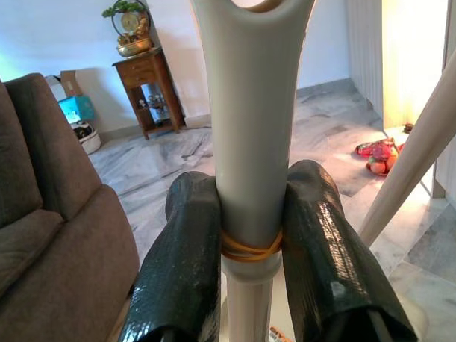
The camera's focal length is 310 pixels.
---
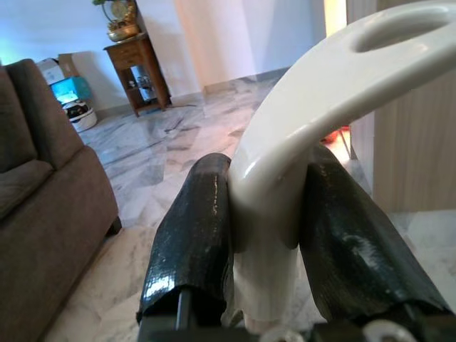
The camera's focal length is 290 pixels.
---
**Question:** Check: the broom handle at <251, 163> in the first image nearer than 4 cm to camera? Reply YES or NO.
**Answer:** NO

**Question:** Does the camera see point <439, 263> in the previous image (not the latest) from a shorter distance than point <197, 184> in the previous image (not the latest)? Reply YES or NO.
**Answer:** NO

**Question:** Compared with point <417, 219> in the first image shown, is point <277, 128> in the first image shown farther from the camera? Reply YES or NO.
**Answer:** NO

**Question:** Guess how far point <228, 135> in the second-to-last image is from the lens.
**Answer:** About 7.4 cm.

